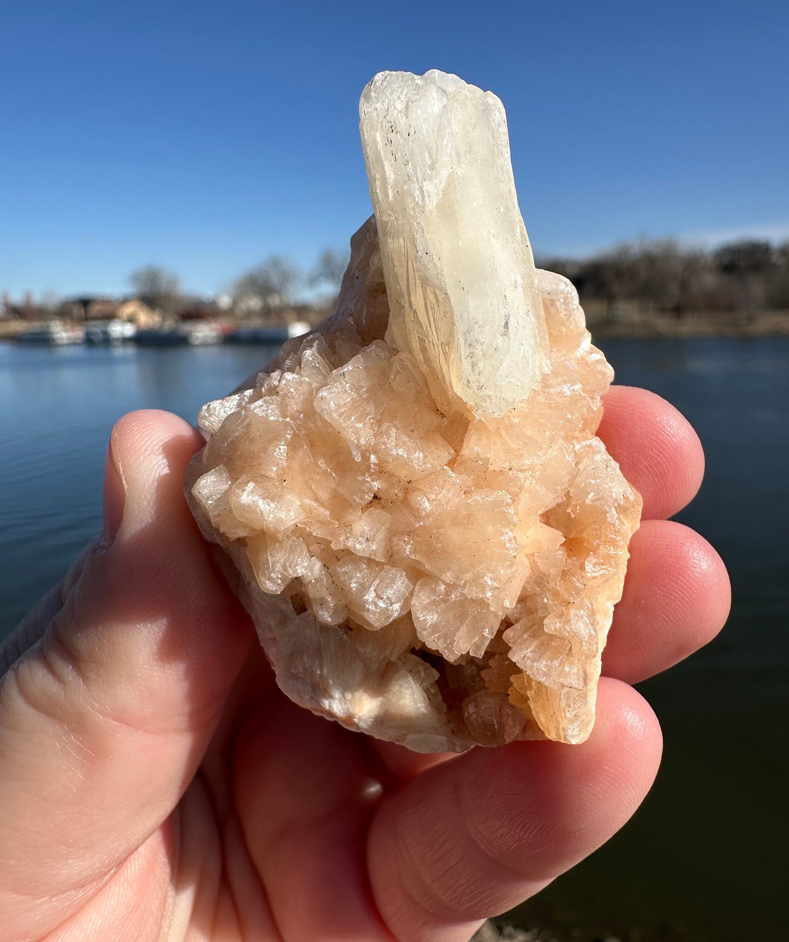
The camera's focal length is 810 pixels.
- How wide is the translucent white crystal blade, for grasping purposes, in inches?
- 0.7 inches
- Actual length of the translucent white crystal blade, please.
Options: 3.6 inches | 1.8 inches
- 1.8 inches
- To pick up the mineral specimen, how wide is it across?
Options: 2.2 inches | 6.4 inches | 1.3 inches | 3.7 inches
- 2.2 inches
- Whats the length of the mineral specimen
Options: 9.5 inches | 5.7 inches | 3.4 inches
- 3.4 inches
